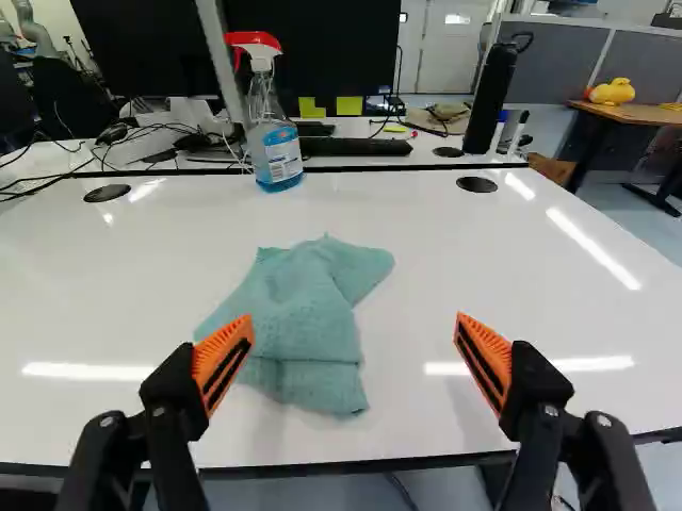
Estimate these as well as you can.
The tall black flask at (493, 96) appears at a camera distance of sixty-five centimetres.
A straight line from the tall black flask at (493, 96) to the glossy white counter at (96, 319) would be eighty-nine centimetres long.
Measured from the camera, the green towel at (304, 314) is twenty-three centimetres away.
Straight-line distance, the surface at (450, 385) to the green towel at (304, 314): fifteen centimetres.
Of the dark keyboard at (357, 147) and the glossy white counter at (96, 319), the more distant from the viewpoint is the dark keyboard.
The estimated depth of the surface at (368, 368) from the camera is twenty-four centimetres.
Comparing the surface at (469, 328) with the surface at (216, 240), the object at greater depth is the surface at (216, 240).
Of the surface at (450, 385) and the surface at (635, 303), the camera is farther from the surface at (635, 303).
